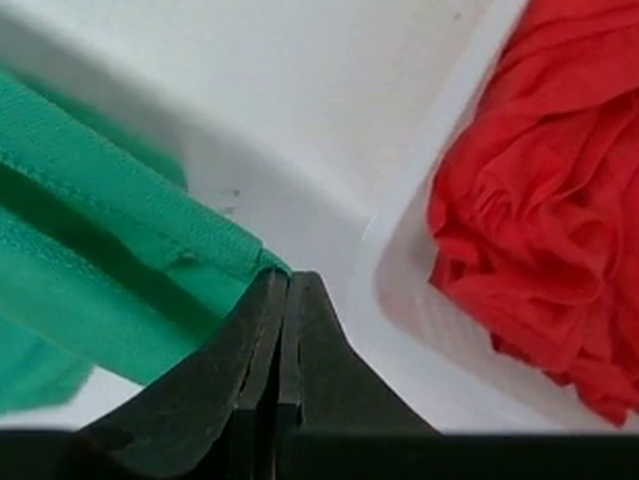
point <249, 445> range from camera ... 2.9 in.
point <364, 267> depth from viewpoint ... 14.3 in.
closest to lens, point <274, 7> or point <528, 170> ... Point <528, 170>.
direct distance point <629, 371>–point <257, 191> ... 8.7 in.
